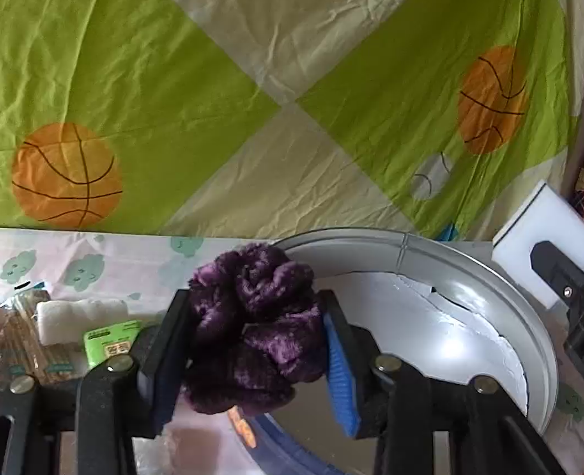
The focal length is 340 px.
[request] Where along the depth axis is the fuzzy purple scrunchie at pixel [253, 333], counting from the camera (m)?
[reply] It's about 0.096 m away.
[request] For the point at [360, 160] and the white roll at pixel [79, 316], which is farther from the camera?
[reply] It's the point at [360, 160].
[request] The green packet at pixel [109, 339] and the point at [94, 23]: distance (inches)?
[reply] Approximately 11.2 in.
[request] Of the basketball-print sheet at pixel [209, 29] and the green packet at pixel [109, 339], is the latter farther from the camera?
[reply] No.
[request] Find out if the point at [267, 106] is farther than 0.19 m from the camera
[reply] Yes.
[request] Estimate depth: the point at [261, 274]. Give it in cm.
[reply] Roughly 10.8 cm from the viewpoint.
